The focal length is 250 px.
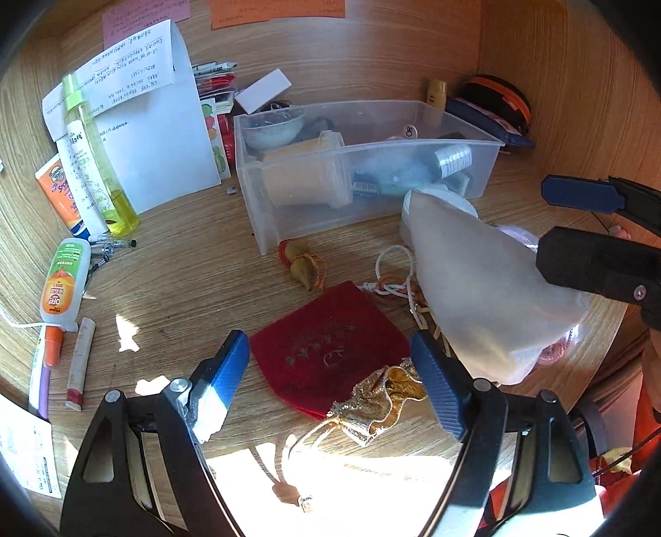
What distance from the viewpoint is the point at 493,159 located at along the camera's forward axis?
0.689 feet

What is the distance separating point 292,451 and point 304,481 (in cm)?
1.8

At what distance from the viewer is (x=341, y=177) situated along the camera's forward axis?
0.175 m

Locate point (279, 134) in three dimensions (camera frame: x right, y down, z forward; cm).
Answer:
(-6.7, -17.2, 29.1)

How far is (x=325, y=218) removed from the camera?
0.203 m

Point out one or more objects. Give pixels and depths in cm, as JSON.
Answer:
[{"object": "crumpled gold drawstring bag", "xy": [380, 397], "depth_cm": 10.9}, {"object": "flat red felt pouch", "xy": [326, 351], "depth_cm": 13.5}]

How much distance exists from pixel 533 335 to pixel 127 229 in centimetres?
36.6

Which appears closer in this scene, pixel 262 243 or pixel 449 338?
pixel 449 338

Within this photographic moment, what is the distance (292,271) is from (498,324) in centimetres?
13.3

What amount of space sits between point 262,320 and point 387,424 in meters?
0.101

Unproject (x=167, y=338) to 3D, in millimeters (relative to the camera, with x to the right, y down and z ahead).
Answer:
(-117, 51, 149)

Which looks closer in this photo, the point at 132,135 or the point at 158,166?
the point at 132,135

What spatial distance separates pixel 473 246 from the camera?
9.8 centimetres

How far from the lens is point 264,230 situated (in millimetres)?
186

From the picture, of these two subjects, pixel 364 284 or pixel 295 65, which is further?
pixel 295 65

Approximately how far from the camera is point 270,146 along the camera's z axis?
11.95 inches

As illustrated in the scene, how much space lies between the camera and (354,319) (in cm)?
14.9

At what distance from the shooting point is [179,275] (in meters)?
0.188
